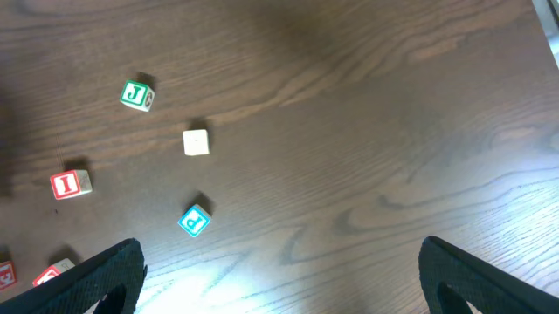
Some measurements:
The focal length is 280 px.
To drag a cursor across this photo from the cube at (195, 221) to the block at (71, 182), which way would you move the mouse, left or right?
left
Suppose a fan blew on the block at (71, 182) from the side that faces the centre of the picture. Which way would it get pushed, right or left?
left
